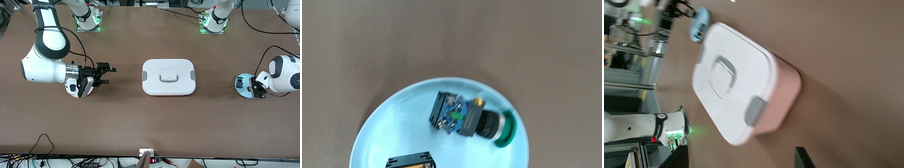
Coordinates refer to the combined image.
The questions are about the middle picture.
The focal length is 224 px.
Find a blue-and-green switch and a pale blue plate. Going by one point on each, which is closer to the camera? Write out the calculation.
Blue-and-green switch: at (469, 118), depth: about 20.2 cm
Pale blue plate: at (391, 134), depth: about 22.3 cm
Comparison: 20.2 < 22.3
Closer to the camera: blue-and-green switch
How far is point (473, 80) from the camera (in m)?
0.230
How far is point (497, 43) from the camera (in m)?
0.226
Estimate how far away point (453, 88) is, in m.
0.216
